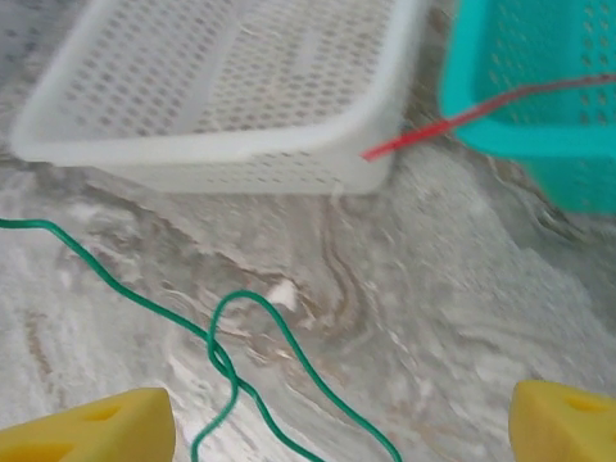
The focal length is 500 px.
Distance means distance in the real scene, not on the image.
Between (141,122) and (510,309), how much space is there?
0.30m

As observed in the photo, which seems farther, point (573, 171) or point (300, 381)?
point (300, 381)

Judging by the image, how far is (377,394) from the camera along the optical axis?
256 mm

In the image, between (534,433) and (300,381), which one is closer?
(534,433)

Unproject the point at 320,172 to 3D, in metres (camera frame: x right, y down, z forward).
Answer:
(0.007, -0.033, 0.280)

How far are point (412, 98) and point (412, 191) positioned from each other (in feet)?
0.26

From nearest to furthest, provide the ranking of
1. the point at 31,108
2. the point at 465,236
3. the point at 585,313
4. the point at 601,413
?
1. the point at 601,413
2. the point at 585,313
3. the point at 465,236
4. the point at 31,108

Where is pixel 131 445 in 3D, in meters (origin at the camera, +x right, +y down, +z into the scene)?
(-0.028, 0.034, 0.080)

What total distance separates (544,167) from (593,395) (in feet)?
0.48

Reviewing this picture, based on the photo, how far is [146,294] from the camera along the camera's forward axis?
36.0 centimetres

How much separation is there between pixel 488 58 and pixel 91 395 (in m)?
0.31

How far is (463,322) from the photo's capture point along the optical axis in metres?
0.25

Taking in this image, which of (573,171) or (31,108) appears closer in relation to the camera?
(573,171)

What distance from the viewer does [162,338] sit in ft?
1.10

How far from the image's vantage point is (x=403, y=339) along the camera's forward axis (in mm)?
264

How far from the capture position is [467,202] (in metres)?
0.29

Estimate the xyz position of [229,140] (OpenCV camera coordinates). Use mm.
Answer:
(-37, -42, 236)

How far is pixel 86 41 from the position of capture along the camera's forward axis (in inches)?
14.47

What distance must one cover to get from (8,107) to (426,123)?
523 mm

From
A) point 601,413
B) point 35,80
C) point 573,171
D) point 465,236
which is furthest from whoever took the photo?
point 35,80

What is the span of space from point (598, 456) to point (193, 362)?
278mm

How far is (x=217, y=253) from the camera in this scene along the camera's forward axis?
1.149 feet

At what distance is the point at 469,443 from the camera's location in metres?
0.23
